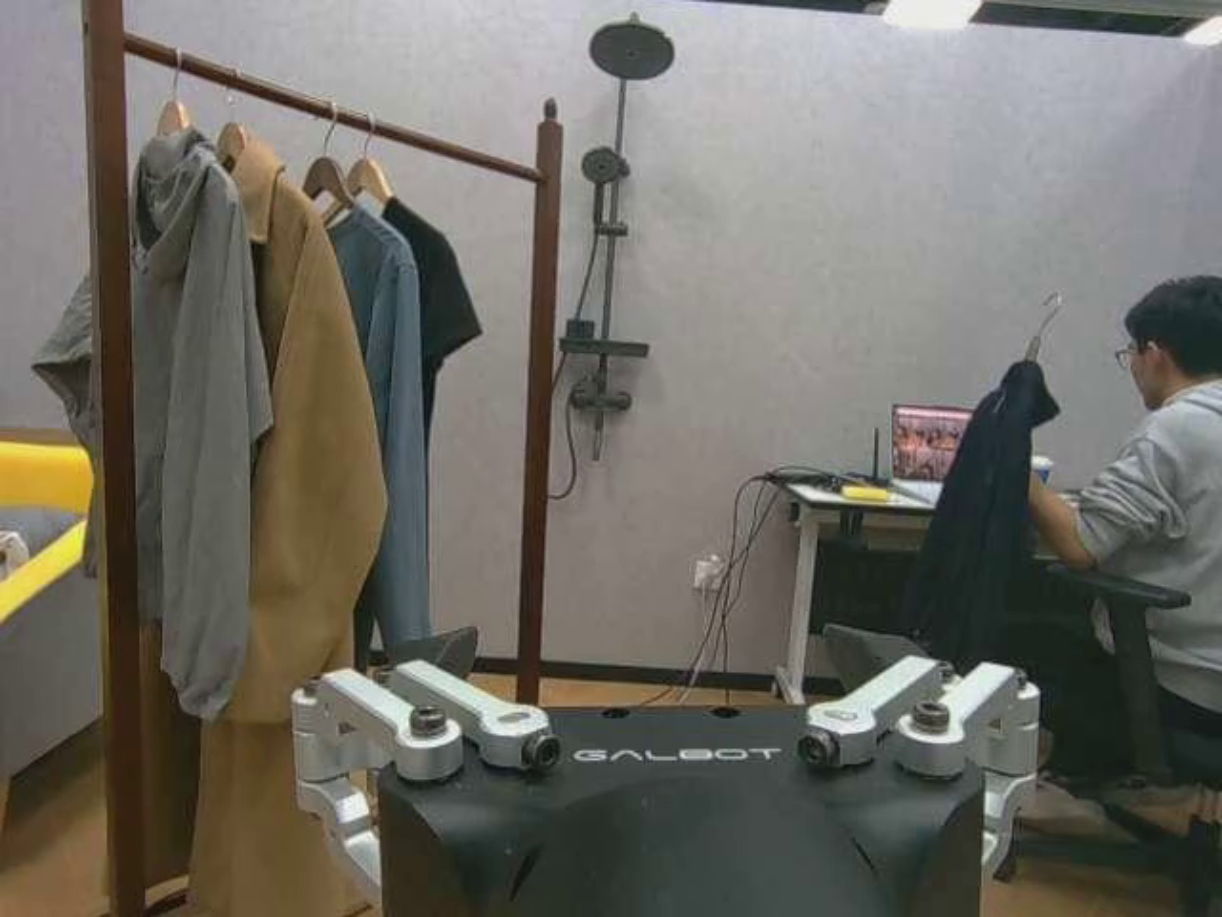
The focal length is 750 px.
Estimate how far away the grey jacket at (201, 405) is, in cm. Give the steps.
Physical size ≈ 68.0 cm
Endpoints: (196, 132), (208, 717)
Apparent size = √((208 - 196)² + (717 - 132)²) = 585 px
Distance = focal length × physical size / apparent size = 750 × 68.0 / 585 = 87.2 cm
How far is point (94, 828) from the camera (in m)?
1.54
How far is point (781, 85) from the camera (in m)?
2.23
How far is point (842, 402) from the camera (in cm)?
234.3
